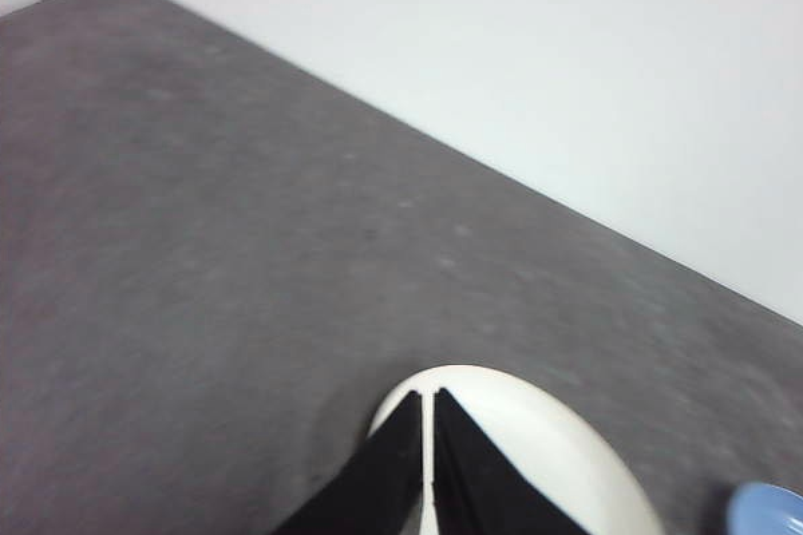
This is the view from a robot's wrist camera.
Please find the distance between the white plate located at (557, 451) and the gripper's fingertips.
Approximately 12.8 inches.
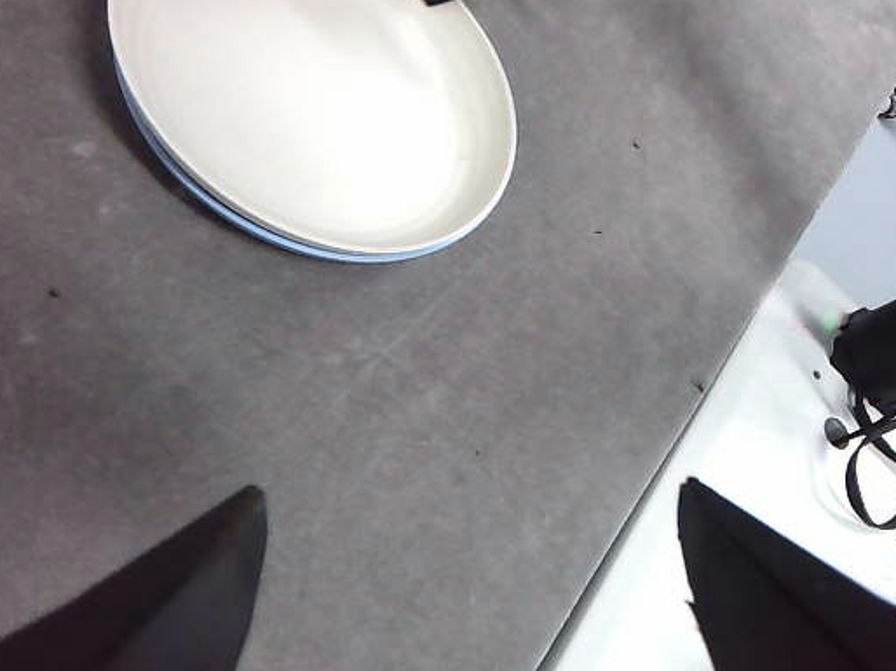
Please find the distance between the white plate located at (340, 108) and the gripper's fingertips.
Approximately 12.8 inches.
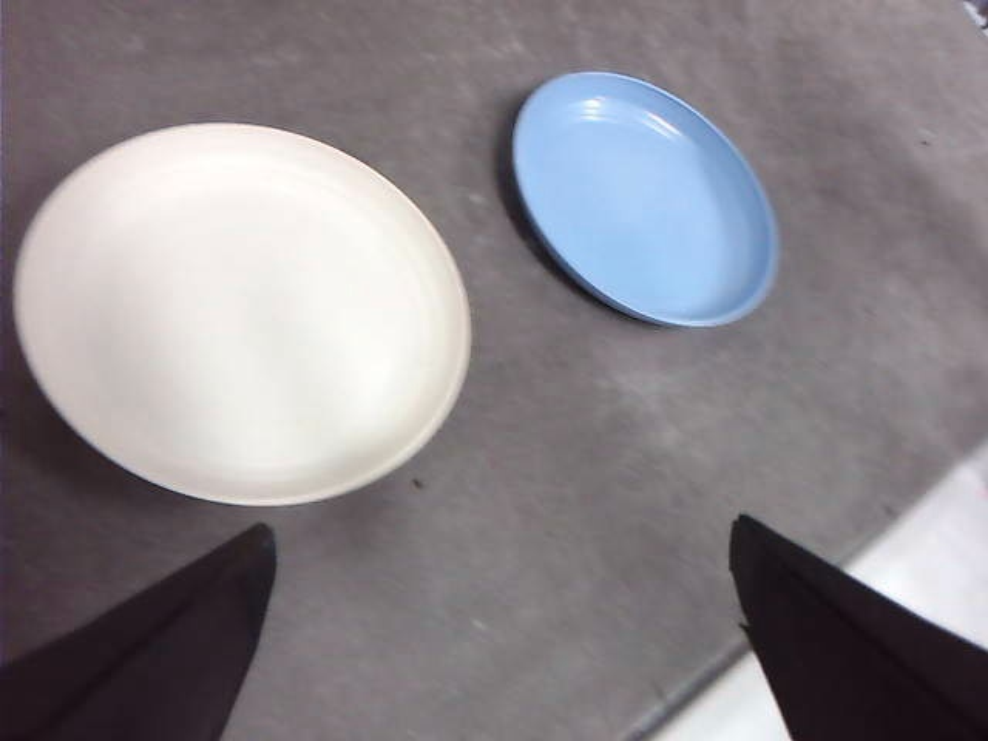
Please find the distance between the white plate located at (241, 312) and the gripper's fingertips.
Approximately 10.6 inches.
